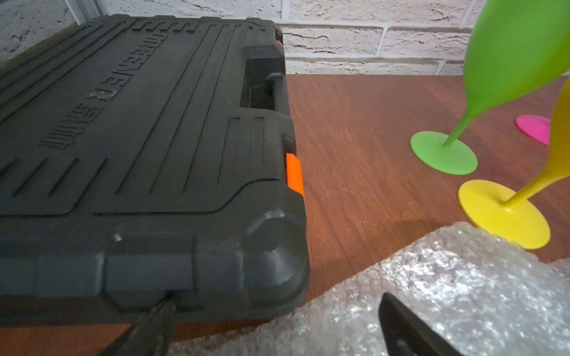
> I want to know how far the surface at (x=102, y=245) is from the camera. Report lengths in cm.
8.2cm.
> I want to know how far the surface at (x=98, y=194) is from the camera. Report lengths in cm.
9.9cm.
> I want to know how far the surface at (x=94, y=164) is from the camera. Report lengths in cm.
11.1cm.
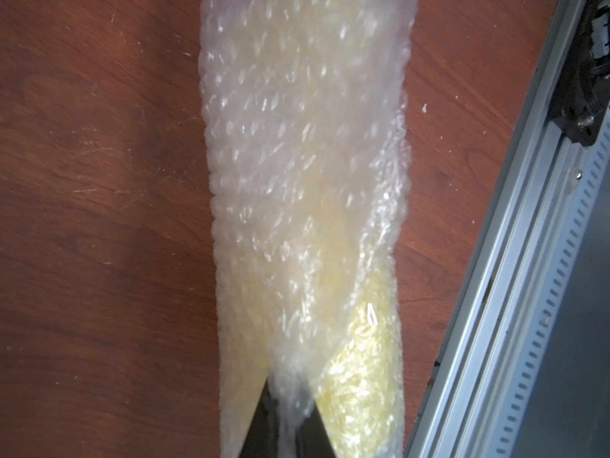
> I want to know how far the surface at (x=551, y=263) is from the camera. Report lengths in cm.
28.3cm.
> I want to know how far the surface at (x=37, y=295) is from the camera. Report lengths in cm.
11.9cm.
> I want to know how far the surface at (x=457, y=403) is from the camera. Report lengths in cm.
24.9cm.
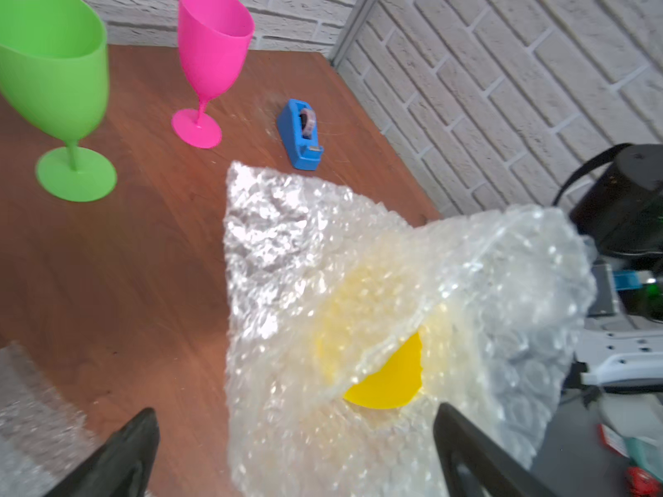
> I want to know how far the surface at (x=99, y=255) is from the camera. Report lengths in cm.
27.2cm.
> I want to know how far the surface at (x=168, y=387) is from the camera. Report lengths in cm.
26.0cm.
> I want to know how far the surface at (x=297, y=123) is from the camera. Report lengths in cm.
49.2cm.
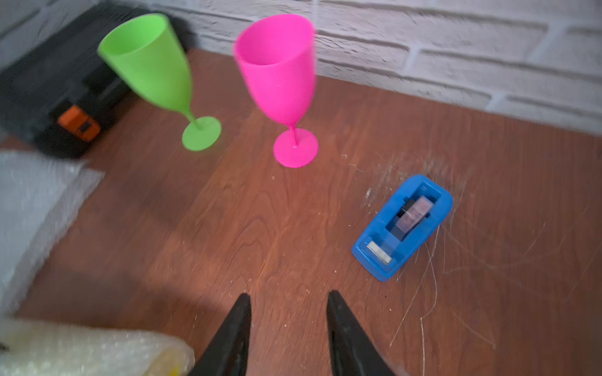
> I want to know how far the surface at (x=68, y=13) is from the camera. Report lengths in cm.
51.9cm.
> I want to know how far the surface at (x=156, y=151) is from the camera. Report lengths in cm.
38.7cm.
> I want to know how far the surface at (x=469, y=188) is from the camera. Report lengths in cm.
28.0cm.
